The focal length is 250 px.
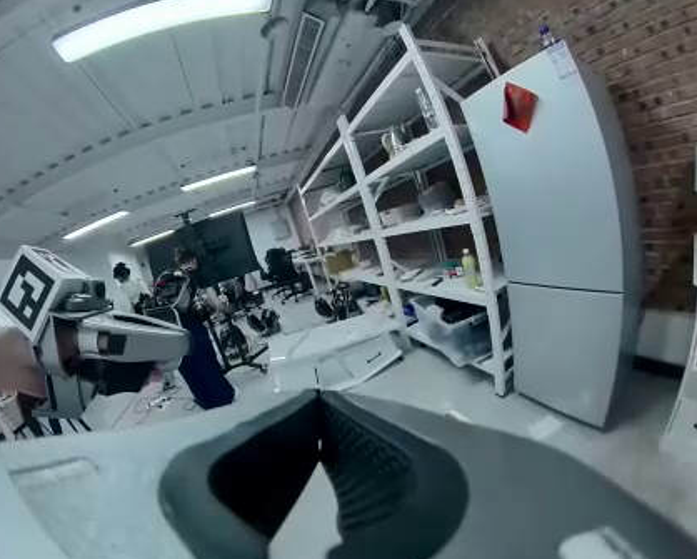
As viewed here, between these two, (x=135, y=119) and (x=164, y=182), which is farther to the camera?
(x=164, y=182)

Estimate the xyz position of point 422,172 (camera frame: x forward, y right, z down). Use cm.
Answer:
(208.8, 66.4, -92.8)

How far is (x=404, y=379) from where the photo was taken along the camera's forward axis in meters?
1.753

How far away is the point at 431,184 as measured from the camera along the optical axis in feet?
6.852

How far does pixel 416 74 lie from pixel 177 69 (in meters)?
1.977

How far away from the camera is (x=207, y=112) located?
218.6 cm

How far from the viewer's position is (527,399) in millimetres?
1180

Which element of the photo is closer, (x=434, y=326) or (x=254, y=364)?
(x=434, y=326)

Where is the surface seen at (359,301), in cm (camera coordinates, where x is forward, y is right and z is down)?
(311.5, 13.7, 26.9)

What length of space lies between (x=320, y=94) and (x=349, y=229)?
4.961ft

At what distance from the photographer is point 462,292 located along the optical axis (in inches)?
54.32

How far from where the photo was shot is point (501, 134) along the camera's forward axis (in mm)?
868

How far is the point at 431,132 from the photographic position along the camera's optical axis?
3.666 feet

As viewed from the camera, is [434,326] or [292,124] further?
[292,124]

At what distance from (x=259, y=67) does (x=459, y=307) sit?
268.8cm

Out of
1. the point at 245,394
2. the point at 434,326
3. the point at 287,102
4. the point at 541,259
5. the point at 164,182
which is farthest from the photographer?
the point at 164,182

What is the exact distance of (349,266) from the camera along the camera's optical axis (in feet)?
10.636

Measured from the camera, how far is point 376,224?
1966mm

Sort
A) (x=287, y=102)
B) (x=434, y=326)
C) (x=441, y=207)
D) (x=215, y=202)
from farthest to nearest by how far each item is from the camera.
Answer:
(x=215, y=202) → (x=287, y=102) → (x=441, y=207) → (x=434, y=326)

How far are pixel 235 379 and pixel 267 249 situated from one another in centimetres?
348.3

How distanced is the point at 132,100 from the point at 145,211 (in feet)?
10.527

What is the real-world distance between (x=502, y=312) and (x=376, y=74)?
2.358 meters

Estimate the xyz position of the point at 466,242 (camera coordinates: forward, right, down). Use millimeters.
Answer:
(2005, 976, -298)
